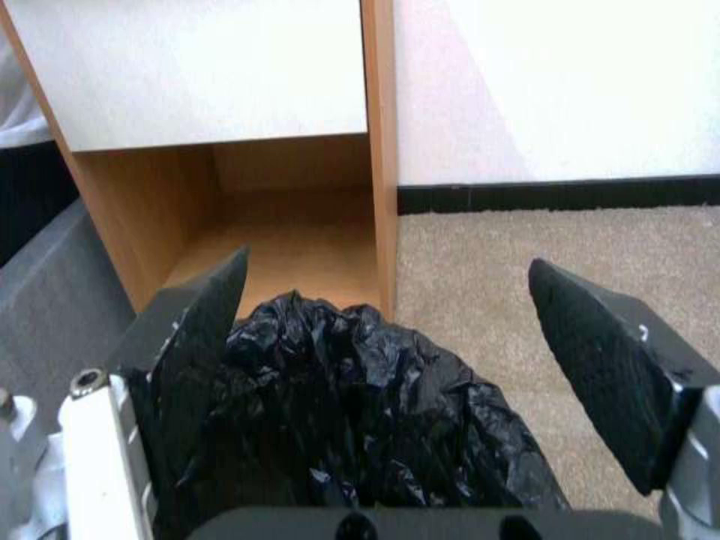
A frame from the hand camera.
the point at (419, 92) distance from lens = 27 in
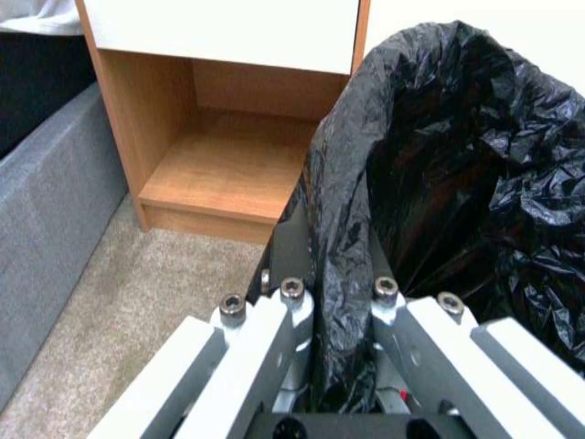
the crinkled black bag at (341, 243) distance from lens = 4 in
